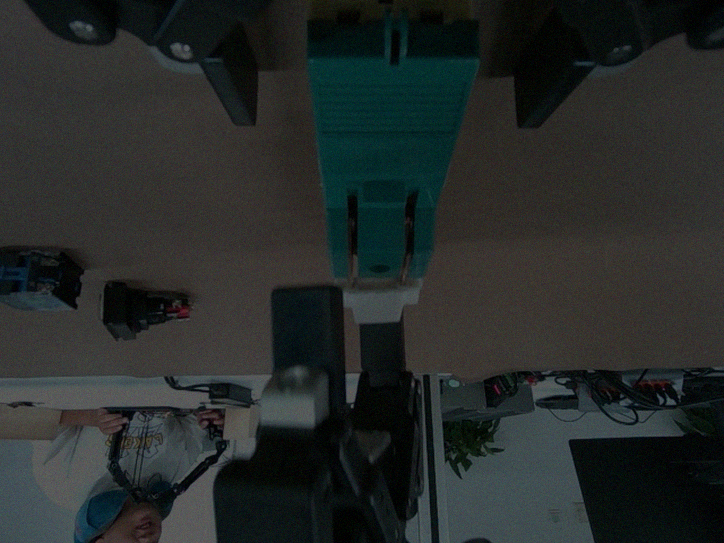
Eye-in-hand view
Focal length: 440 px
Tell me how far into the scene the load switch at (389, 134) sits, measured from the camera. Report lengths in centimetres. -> Roughly 13.0 cm from the viewpoint.
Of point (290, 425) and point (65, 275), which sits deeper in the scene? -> Point (65, 275).
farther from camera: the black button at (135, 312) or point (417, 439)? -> That would be the black button at (135, 312).
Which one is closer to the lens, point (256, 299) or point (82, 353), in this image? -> point (256, 299)
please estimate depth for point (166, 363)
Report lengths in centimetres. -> Around 61.7 cm.
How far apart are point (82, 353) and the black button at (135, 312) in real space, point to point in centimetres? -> Close to 29.5 cm.
